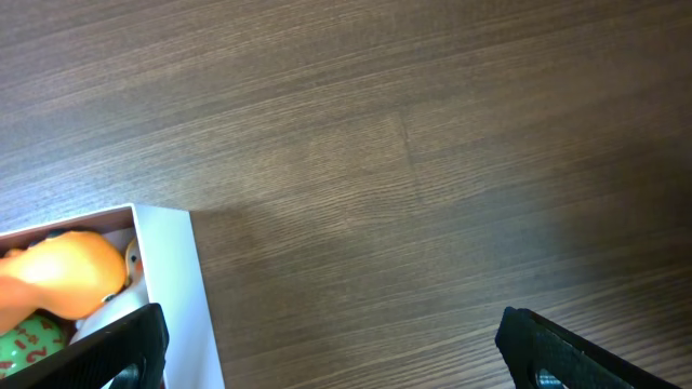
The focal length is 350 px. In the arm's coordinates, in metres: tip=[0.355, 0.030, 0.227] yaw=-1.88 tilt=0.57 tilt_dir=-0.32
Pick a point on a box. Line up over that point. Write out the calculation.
Box: pixel (159, 226)
Going straight down, the gripper lands at: (340, 265)
Gap right in the image ≈ -0.141 m
Gap up in the image ≈ 0.032 m
Image right, in the arm's axes = (cos(yaw), sin(yaw)) = (cos(-1.88), sin(-1.88)) = (-0.304, -0.953)
Image up, in the arm's axes = (-sin(yaw), cos(yaw)) = (0.953, -0.304)
Move = gap right * image right + gap up * image up = -0.141 * (-0.304, -0.953) + 0.032 * (0.953, -0.304) = (0.073, 0.125) m
New position = tip + move = (0.355, 0.030) + (0.073, 0.125) = (0.428, 0.155) m
Length of the move = sqrt(0.073^2 + 0.125^2) = 0.145 m
Lined up to begin with (within 0.02 m)? 0.145 >= 0.02, so no
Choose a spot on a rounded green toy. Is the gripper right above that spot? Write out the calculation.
Rounded green toy: pixel (32, 340)
Going straight down, the gripper lands at: (340, 265)
Gap right in the image ≈ -0.237 m
Gap up in the image ≈ -0.057 m
Image right, in the arm's axes = (cos(yaw), sin(yaw)) = (cos(-1.88), sin(-1.88)) = (-0.304, -0.953)
Image up, in the arm's axes = (-sin(yaw), cos(yaw)) = (0.953, -0.304)
Move = gap right * image right + gap up * image up = -0.237 * (-0.304, -0.953) + (-0.057) * (0.953, -0.304) = (0.018, 0.243) m
New position = tip + move = (0.355, 0.030) + (0.018, 0.243) = (0.373, 0.273) m
Length of the move = sqrt(0.018^2 + 0.243^2) = 0.244 m
Lined up (within 0.02 m)? 0.244 >= 0.02, so no
